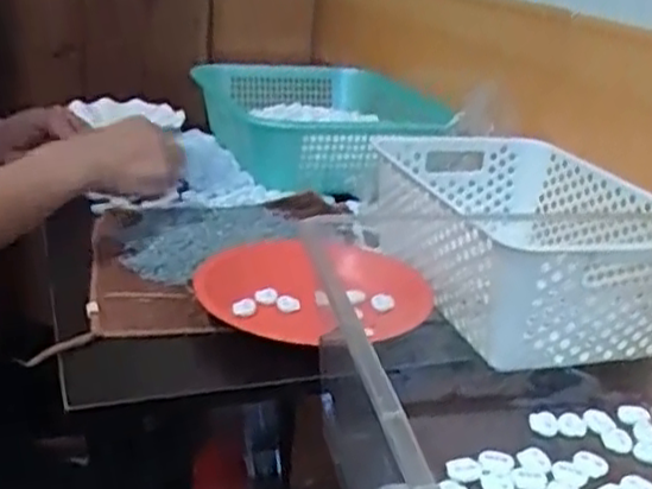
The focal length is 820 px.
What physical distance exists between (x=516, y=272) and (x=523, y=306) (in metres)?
0.028

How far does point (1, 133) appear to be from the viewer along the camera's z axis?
0.894 m

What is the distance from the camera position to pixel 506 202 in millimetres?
921

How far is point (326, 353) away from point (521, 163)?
1.386ft

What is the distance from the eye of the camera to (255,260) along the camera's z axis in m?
0.732

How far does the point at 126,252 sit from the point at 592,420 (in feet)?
1.512

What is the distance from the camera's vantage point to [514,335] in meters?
0.618

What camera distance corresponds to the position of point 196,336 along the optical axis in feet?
2.153

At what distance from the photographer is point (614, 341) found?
645 millimetres

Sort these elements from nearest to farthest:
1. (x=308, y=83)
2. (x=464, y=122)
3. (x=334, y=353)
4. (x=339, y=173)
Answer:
(x=334, y=353)
(x=464, y=122)
(x=339, y=173)
(x=308, y=83)

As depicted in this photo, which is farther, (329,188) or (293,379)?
(329,188)

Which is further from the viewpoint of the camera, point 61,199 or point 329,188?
point 329,188

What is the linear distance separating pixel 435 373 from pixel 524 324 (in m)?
0.080

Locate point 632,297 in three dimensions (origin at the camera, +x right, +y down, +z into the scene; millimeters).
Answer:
(233, 40, 612)

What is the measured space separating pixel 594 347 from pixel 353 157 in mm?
453

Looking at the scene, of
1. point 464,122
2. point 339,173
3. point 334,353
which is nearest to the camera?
point 334,353

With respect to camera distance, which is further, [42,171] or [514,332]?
[42,171]

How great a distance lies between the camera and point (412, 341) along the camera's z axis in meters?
0.660

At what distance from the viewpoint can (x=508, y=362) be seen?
0.631 meters

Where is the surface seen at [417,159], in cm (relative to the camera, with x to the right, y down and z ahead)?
(9.8, -9.1, 87.1)

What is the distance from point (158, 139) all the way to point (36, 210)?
0.127m

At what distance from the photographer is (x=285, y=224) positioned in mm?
888

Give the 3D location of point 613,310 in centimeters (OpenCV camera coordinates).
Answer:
(22.1, 5.1, 62.0)
